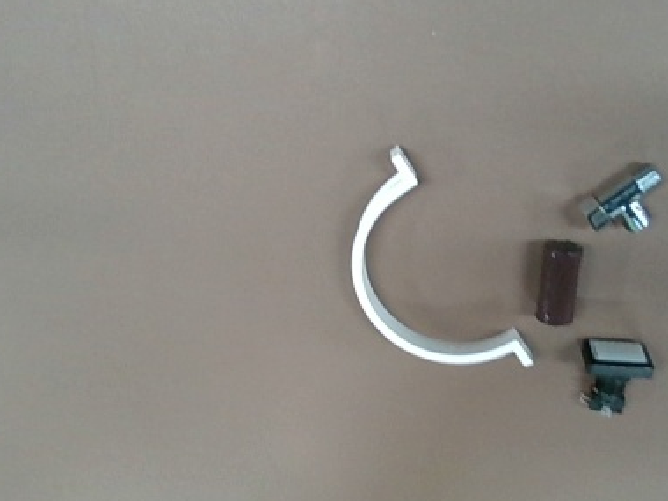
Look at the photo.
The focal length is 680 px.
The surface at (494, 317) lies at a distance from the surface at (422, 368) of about 7.6 centimeters.
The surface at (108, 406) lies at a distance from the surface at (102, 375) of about 3.3 centimeters.
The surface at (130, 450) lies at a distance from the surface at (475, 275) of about 36.3 centimeters.
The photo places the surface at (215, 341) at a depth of 58.9 centimeters.
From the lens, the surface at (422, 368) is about 56.9 centimeters away.
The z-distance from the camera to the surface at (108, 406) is 62.7 centimeters.
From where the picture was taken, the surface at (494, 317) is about 54.4 centimeters away.
